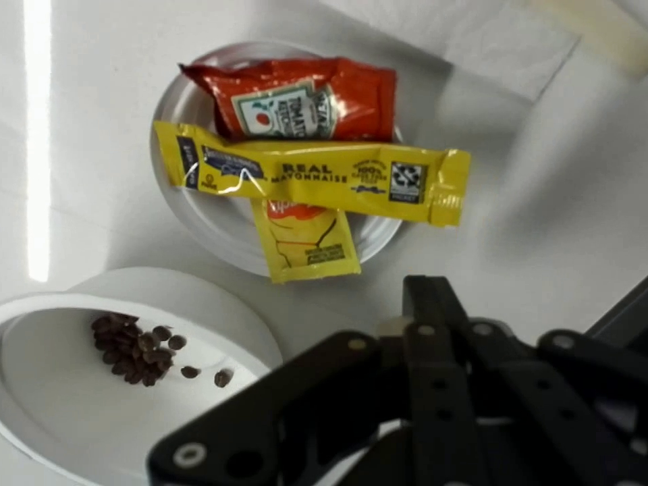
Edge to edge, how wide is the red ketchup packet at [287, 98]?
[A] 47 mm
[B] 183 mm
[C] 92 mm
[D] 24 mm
D
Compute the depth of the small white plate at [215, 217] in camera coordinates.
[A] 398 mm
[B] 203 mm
B
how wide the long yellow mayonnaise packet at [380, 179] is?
21 mm
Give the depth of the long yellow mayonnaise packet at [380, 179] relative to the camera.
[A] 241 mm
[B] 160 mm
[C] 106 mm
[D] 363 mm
B
